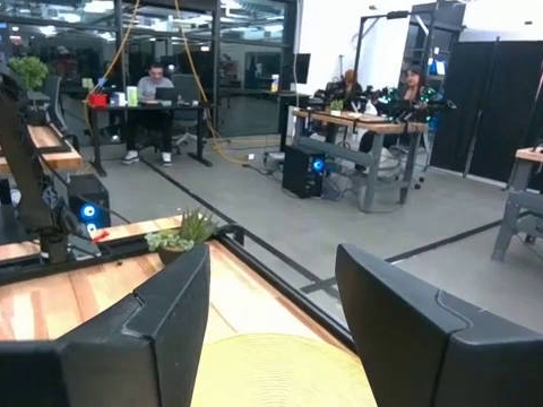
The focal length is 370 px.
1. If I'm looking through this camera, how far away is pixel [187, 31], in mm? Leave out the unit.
4713
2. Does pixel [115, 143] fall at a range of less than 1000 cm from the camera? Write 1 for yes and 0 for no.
1
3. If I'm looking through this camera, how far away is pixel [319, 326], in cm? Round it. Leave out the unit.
64
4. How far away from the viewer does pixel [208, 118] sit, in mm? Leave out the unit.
5092
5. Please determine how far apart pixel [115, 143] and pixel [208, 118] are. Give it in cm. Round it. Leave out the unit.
129
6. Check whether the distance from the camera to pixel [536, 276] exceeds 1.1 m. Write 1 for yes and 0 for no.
1
